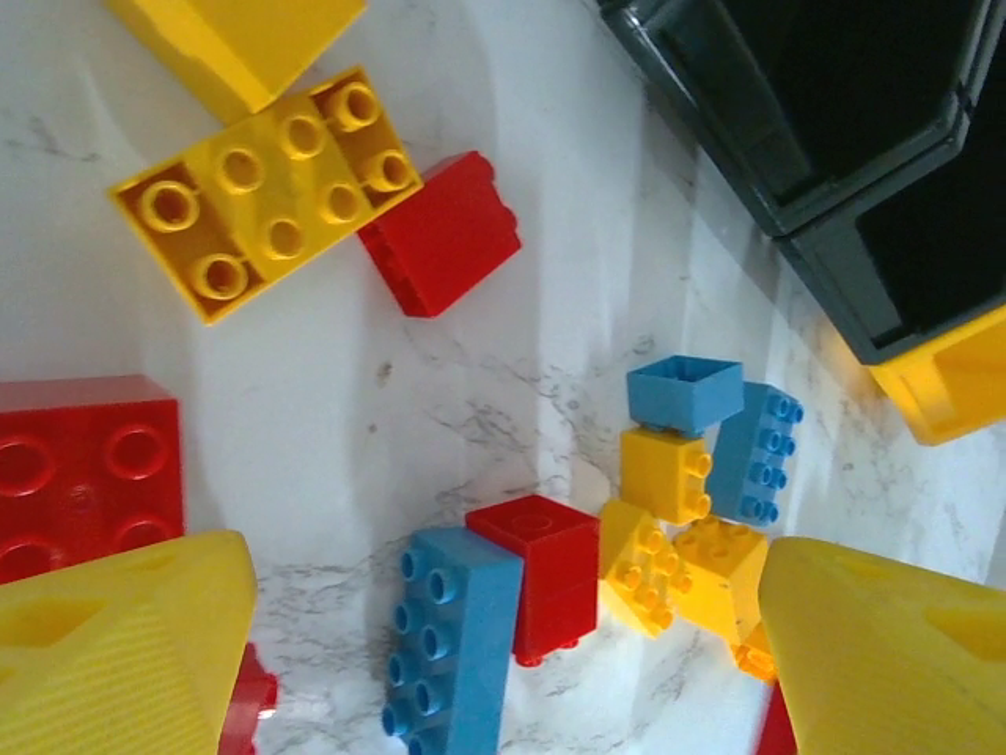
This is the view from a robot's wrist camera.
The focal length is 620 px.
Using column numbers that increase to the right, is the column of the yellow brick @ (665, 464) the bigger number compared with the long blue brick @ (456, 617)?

yes

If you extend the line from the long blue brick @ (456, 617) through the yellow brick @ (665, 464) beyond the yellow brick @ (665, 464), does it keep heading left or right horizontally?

right

